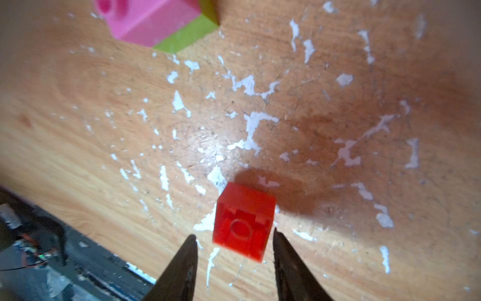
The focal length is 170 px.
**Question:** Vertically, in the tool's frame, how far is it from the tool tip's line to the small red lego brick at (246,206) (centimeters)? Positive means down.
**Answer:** -1.6

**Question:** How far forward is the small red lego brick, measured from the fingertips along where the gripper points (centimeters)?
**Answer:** 1.0

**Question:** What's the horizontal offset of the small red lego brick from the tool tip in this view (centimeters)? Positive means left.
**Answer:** -0.6

